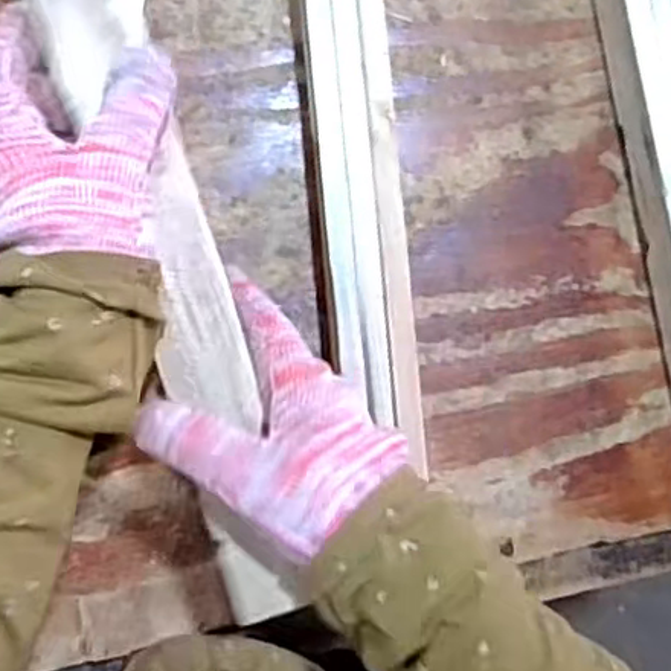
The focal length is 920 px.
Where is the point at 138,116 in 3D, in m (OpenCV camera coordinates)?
(-0.079, -0.088, 0.365)

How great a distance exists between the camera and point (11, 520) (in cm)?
34.3

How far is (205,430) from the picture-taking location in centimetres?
36.9

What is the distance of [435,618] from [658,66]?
365mm

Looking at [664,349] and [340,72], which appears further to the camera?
[664,349]

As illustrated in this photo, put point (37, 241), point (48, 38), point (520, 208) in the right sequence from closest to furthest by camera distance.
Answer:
1. point (37, 241)
2. point (48, 38)
3. point (520, 208)

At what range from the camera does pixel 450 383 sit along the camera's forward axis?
1.865 ft

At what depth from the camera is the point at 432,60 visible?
0.572 metres

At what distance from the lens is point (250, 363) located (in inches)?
15.72

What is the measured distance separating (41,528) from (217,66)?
31.1 centimetres

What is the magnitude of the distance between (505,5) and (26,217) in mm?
366

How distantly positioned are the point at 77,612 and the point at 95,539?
0.137ft

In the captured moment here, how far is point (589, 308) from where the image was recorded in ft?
1.909

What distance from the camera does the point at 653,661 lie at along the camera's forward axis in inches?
53.52

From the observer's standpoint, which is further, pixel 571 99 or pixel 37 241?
pixel 571 99

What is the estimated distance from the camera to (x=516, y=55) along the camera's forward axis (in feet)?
1.888

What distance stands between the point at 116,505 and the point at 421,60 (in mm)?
330

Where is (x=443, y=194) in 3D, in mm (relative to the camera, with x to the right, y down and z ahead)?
(67, -89, 569)

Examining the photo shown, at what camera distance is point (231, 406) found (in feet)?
1.307

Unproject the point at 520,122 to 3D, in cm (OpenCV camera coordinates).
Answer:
(11.8, -13.6, 57.6)

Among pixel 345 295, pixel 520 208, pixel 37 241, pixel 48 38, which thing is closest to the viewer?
pixel 37 241

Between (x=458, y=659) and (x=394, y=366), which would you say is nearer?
(x=458, y=659)

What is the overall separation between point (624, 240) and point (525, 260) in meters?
0.068
